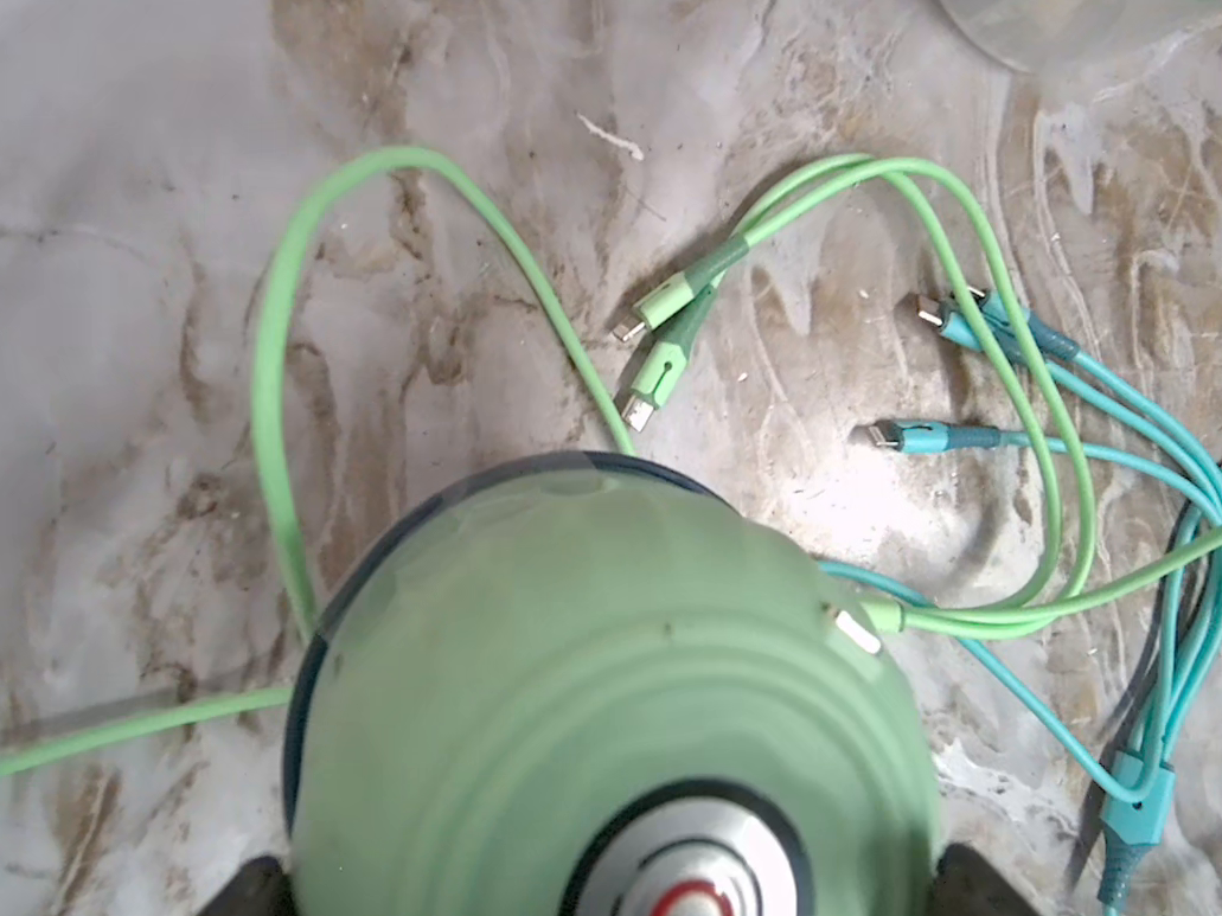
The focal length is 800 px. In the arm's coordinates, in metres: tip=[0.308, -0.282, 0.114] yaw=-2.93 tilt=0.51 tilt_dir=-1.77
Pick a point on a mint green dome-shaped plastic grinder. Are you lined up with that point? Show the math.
Mint green dome-shaped plastic grinder: at (616, 780)
Spot straight below the gripper: (615, 891)
Error right in the image ≈ -0.004 m
Error up in the image ≈ 0.020 m
Image right, in the arm's axes = (cos(yaw), sin(yaw)) = (cos(-2.93), sin(-2.93)) = (-0.978, -0.210)
Image up, in the arm's axes = (-sin(yaw), cos(yaw)) = (0.210, -0.978)
Move = error right × image right + error up × image up = -0.004 × (-0.978, -0.210) + 0.020 × (0.210, -0.978) = (0.008, -0.019) m
New position = tip + move = (0.308, -0.282) + (0.008, -0.019) = (0.316, -0.301) m
Length of the move = √(0.008² + (-0.019)²) = 0.021 m
Lined up (within 0.02 m)? 0.021 ≥ 0.02, so no
